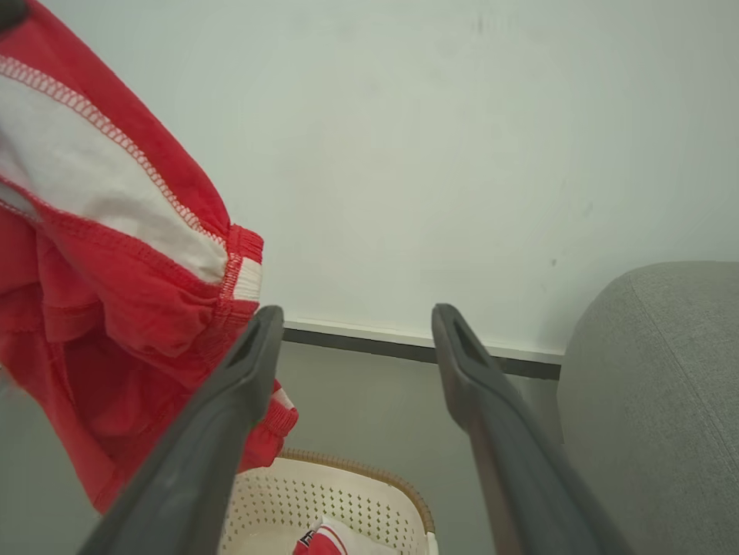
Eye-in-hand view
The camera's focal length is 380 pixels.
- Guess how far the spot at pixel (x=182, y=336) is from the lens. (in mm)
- 157 millimetres from the camera.
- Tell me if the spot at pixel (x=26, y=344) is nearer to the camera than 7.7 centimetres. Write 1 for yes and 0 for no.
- 0
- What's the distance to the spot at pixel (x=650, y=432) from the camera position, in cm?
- I'd say 29.3 centimetres.
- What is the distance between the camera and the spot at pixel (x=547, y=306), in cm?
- Close to 64.7 centimetres.
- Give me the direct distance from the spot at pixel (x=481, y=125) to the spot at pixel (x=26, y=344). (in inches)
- approx 22.3 inches
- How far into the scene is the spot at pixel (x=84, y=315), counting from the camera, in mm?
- The camera is 159 millimetres from the spot at pixel (x=84, y=315).
